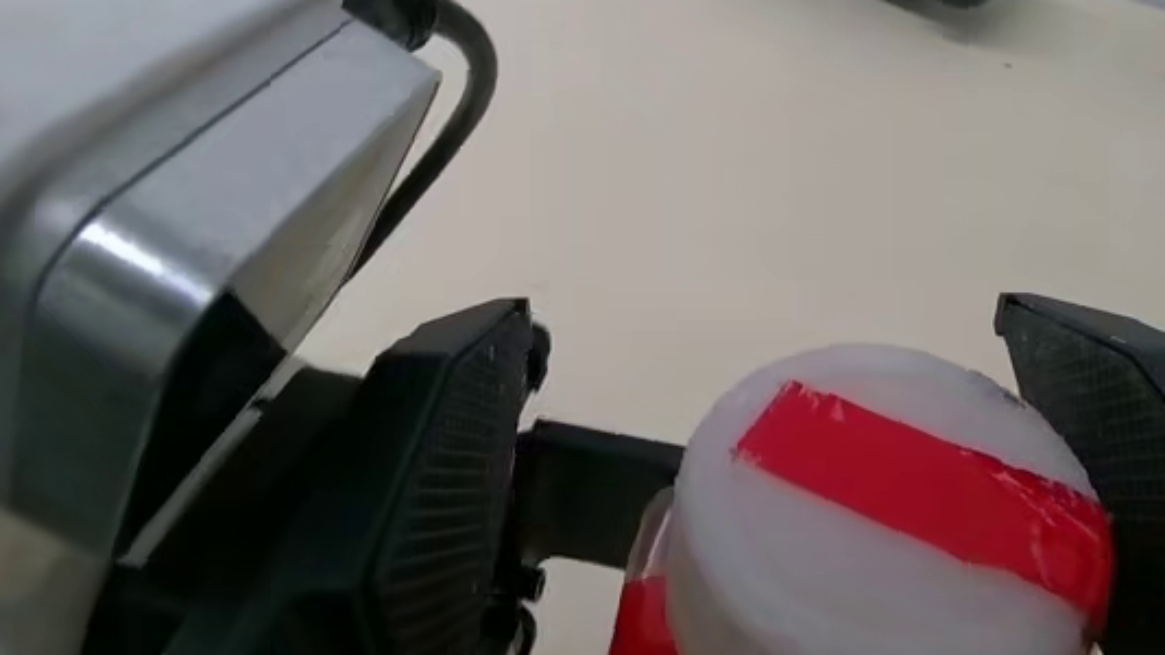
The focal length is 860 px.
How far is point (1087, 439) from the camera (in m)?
0.081
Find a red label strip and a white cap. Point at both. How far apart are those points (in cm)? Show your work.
Red label strip: pixel (987, 511), depth ≈ 6.8 cm
White cap: pixel (843, 638), depth ≈ 6.5 cm
Offset in the image plane ≈ 1.5 cm
Depth offset = 6.8 - 6.5 = 0.3 cm
Total distance = sqrt(offset in the image plane^2 + depth offset^2) = sqrt(1.5^2 + 0.3^2) = 1.5 cm
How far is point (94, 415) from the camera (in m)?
0.068
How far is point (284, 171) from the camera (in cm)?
7.4
